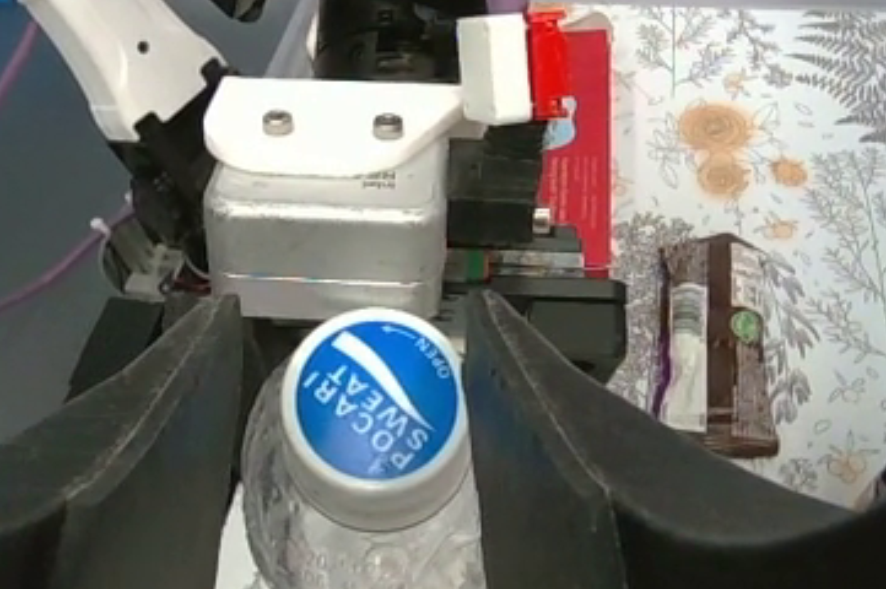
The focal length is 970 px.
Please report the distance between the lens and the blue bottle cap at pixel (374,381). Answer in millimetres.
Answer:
144 mm
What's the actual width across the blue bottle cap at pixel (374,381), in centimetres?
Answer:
3 cm
